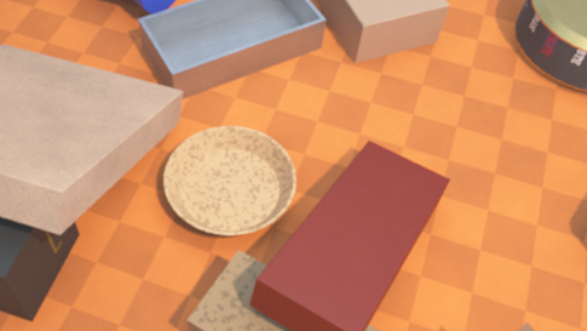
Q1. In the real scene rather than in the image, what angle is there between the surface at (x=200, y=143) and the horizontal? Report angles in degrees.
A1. ~56°

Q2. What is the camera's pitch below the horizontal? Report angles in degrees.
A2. ~54°

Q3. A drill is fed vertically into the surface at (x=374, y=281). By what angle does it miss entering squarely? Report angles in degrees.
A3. ~16°

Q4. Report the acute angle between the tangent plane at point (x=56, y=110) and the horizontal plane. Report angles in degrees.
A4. ~29°

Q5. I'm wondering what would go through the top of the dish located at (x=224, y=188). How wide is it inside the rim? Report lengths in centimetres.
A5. ~6.3 cm

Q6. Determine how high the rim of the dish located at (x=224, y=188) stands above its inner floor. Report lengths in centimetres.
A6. ~1.0 cm

